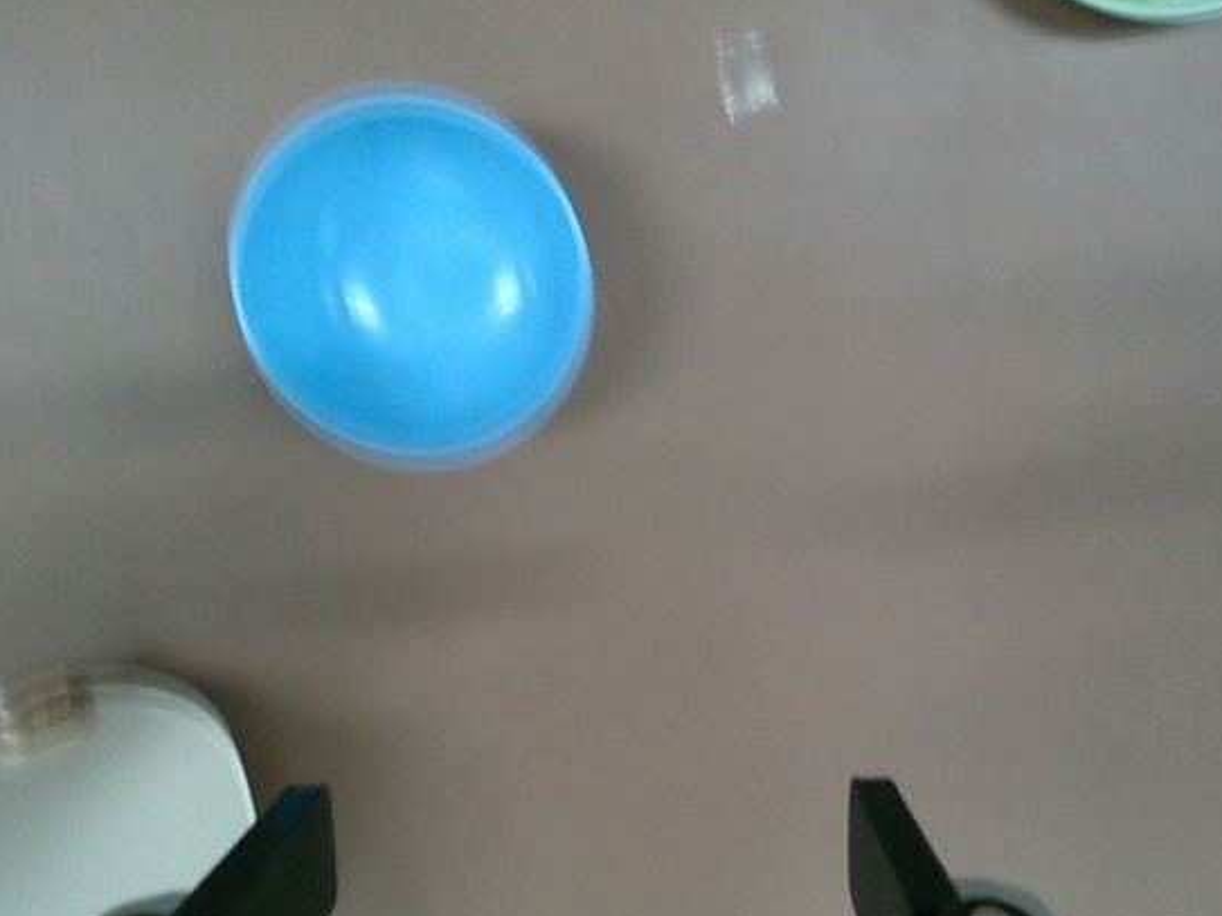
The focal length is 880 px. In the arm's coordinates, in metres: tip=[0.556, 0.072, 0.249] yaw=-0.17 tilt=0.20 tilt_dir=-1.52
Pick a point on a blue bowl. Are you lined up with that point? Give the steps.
Blue bowl: pixel (410, 273)
Where the gripper would land: (604, 452)
Offset right in the image ≈ -0.080 m
Offset up in the image ≈ 0.084 m
Image right, in the arm's axes = (cos(yaw), sin(yaw)) = (cos(-0.17), sin(-0.17)) = (0.986, -0.169)
Image up, in the arm's axes = (-sin(yaw), cos(yaw)) = (0.169, 0.986)
Move = offset right × image right + offset up × image up = -0.080 × (0.986, -0.169) + 0.084 × (0.169, 0.986) = (-0.065, 0.096) m
Target = tip + move = (0.556, 0.072) + (-0.065, 0.096) = (0.491, 0.168) m
Length of the move = √((-0.065)² + 0.096²) = 0.116 m
Lined up (within 0.02 m)? 0.116 ≥ 0.02, so no
